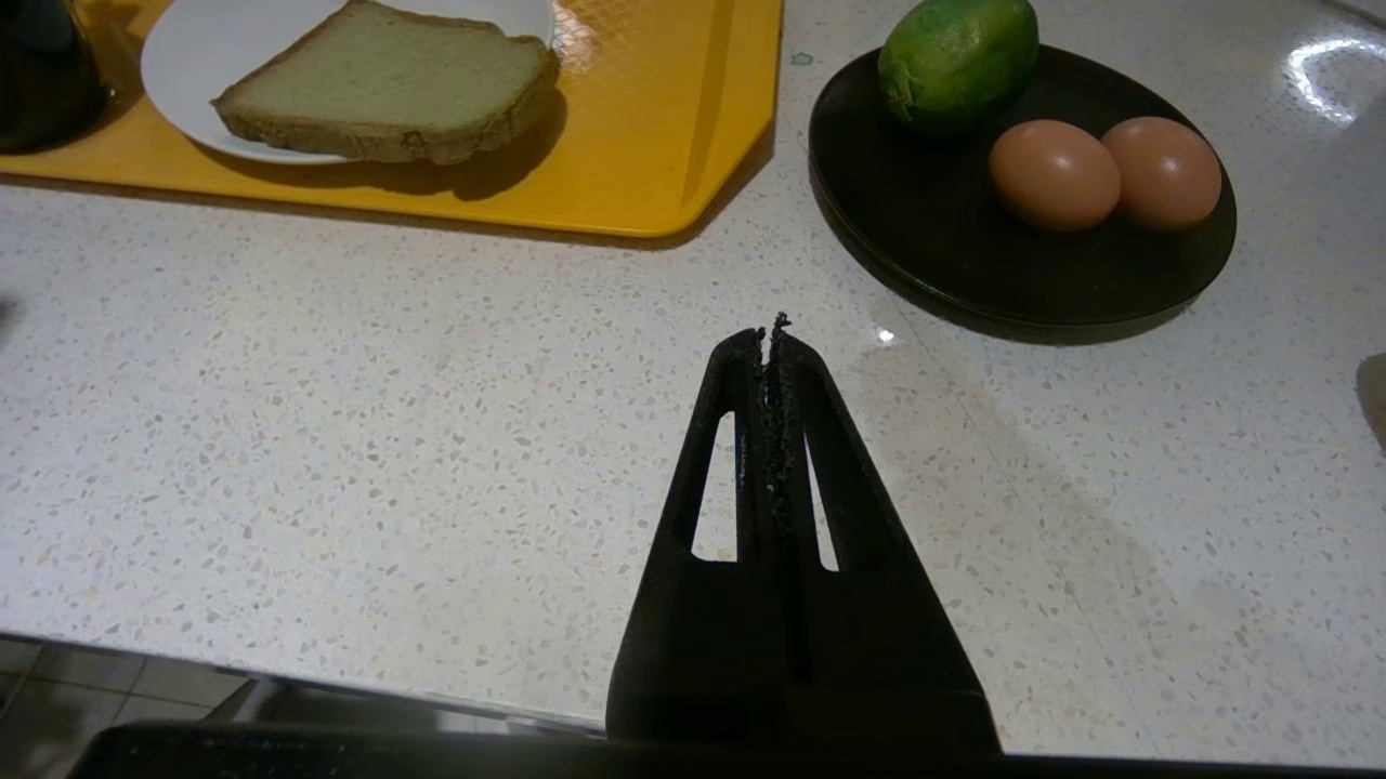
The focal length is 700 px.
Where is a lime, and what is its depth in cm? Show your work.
Location: (959, 52)
Edge pixels: (878, 68), (1033, 68)
Size in pixels = 1033 - 878 = 155 px
Actual size: about 7.1 cm
Depth = focal length * actual size / size in pixels = 700 * 7.1 / 155 = 32.1 cm
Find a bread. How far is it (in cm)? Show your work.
Location: (396, 88)
Edge pixels: (263, 65), (547, 104)
Size in pixels = sqrt((547 - 263)^2 + (104 - 65)^2) = 287 px
Actual size: about 14.0 cm
Depth = focal length * actual size / size in pixels = 700 * 14.0 / 287 = 34.1 cm
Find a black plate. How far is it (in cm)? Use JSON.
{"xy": [926, 228], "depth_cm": 31.0}
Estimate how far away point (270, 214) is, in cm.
32.1
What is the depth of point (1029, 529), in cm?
24.5
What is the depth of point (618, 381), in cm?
27.6
